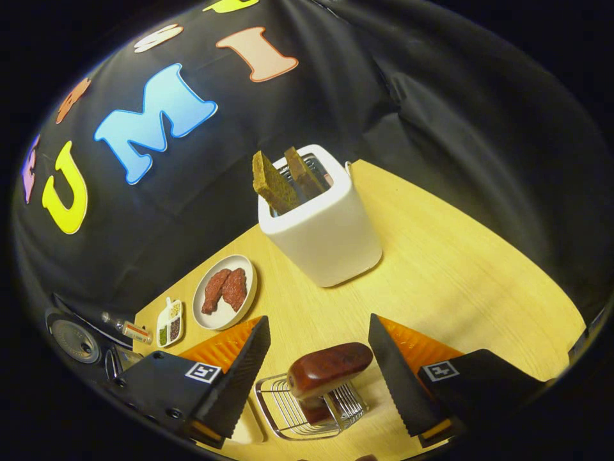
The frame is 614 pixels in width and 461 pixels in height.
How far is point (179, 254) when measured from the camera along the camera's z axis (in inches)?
22.96

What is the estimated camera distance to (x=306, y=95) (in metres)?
0.506

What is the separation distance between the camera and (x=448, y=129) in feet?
1.470

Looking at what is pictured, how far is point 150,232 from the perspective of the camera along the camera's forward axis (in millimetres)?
509

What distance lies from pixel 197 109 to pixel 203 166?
0.647ft

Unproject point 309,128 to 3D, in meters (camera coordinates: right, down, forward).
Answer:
(0.002, -0.363, 0.568)

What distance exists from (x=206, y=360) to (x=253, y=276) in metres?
0.301

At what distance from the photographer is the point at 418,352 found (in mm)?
77

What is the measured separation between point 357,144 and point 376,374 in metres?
0.720

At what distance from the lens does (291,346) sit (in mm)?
256

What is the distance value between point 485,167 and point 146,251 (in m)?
1.136

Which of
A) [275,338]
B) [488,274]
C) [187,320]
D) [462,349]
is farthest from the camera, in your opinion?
[187,320]

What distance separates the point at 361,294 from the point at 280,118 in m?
0.562

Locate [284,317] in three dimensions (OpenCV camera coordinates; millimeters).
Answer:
(-37, 159, 300)

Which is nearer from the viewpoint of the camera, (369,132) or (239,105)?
(239,105)

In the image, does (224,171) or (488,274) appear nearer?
(488,274)

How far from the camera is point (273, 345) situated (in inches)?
10.62

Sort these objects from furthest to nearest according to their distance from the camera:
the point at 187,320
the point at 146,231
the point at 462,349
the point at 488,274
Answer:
the point at 146,231 > the point at 187,320 > the point at 488,274 > the point at 462,349

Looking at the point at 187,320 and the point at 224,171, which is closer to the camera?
the point at 187,320

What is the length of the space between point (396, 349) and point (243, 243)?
1.589 feet

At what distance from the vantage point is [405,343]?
0.292 feet

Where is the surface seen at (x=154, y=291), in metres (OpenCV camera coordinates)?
(-0.605, 0.264, 0.598)

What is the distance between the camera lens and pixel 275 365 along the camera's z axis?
0.241m
